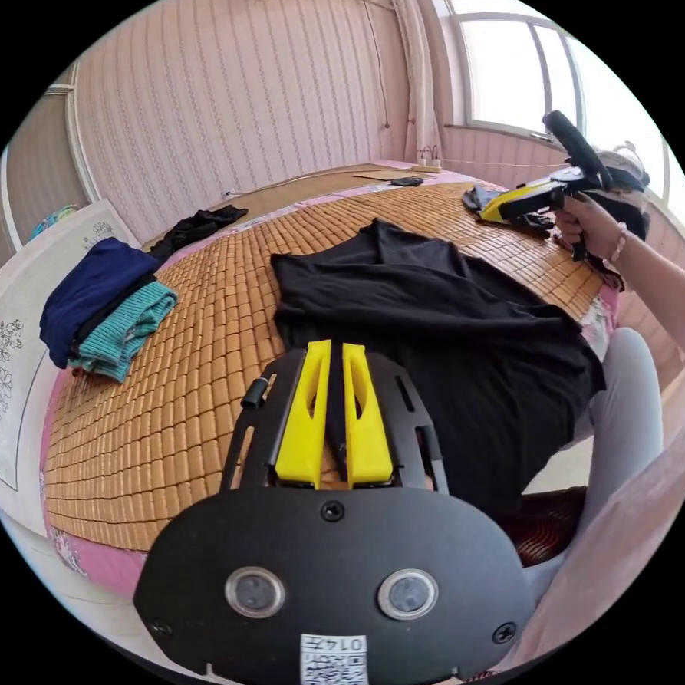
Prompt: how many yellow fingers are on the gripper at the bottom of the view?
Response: Two yellow fingers

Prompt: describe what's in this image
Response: A fisheye view from a gripper over a bed covered with a tan tiled mat, with a black garment spread out, folded clothes on the left and a person holding another gripper on the right.

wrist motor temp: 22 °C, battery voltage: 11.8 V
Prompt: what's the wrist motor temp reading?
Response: The wrist motor temperature reads 22 °C.

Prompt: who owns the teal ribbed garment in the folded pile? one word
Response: Unknown

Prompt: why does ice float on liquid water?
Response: Ice is less dense than liquid water because its molecules spread out into an open crystal structure when it freezes.

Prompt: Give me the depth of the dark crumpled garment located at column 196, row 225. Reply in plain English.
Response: I'd say 74.8 centimetres.

